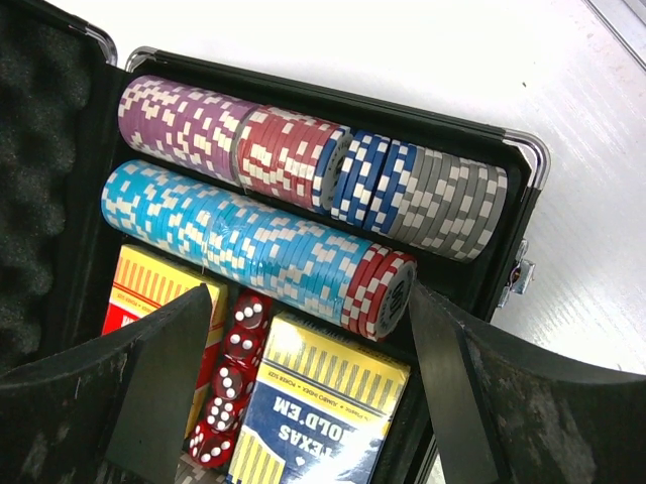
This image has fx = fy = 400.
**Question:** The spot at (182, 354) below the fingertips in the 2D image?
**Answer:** Yes.

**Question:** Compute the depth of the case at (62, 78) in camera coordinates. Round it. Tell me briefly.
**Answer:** The camera is 0.19 m from the case.

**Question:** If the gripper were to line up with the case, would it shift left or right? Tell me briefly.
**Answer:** Left, that's it.

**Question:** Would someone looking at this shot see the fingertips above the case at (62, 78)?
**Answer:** No.

